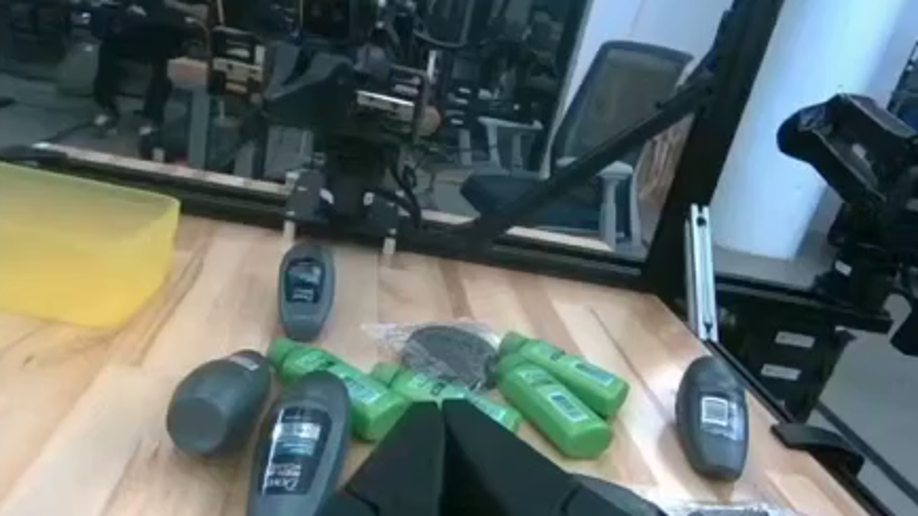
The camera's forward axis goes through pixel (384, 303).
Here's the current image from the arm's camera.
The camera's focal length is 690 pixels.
### Locate the bright green mini bottle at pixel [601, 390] relative to the gripper fingertips. Express the answer as x, y, z in centimeters on the camera axes x right, y forward, z up.
14.5, 37.4, -4.2

